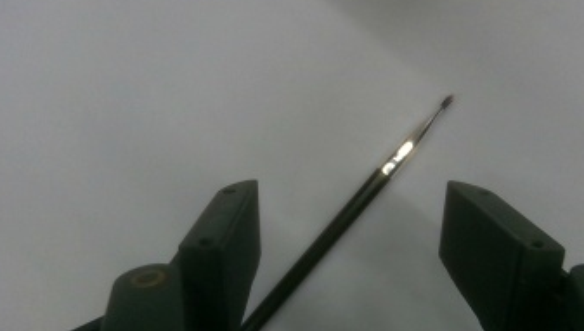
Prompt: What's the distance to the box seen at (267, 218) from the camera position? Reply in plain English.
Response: This photo doesn't show any box.

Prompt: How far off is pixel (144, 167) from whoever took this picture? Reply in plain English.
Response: Estimated at 14.4cm.

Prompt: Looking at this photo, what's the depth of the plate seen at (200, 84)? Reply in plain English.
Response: This image doesn't seem to have a plate in it.

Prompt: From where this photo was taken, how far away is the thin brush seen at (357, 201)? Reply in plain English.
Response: It's roughly 13.4cm from the lens.

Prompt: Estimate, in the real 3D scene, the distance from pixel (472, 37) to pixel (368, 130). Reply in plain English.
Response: ~5.3cm

